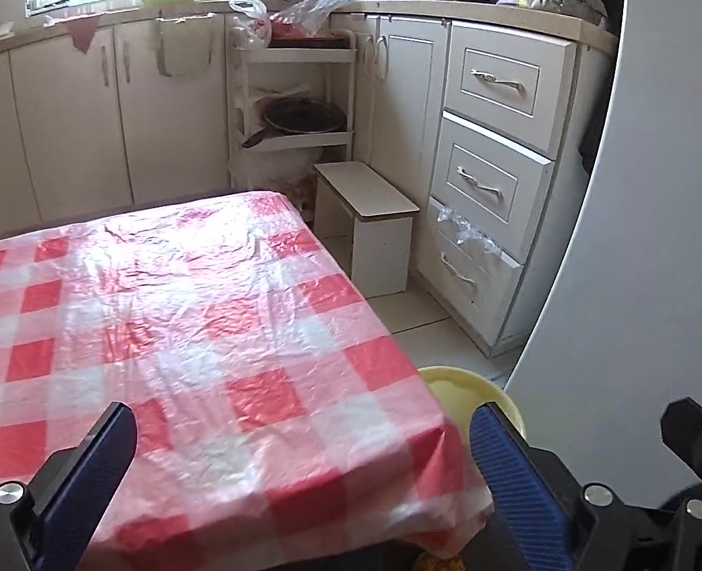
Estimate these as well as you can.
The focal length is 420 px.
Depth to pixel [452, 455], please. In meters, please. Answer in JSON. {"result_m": 0.301}
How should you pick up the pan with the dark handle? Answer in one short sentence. Grip it firmly by its handle and keep it level while lifting it off the rack.
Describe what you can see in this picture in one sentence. A kitchen with pale cabinets and drawers, a table under a red and white checked cover, a rack holding a pan, a small white stool and a yellow plastic container on the tiled floor.
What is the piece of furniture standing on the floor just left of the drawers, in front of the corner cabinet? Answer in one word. Stool
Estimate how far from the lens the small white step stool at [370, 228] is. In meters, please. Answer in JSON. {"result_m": 1.049}
